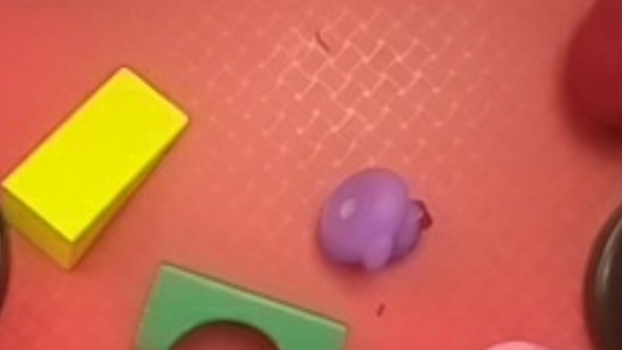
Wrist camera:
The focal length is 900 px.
What horizontal direction, left or right, takes the small purple toy to the yellow block near (93, 158) in this picture?
A. right
B. left
B

is the small purple toy too wide for a gripper opening of 6.2 cm?
A. Yes
B. No
B

Using the green arch block near (245, 307) as the anchor, say whether the yellow block near (93, 158) is right or left of it in the image.
A. right
B. left
B

When the yellow block near (93, 158) is moved to the small purple toy, is the motion up or down in the image?
A. up
B. down
B

As seen in the frame, should the green arch block near (245, 307) be carried up or down to reach the yellow block near (93, 158)?
A. down
B. up
B

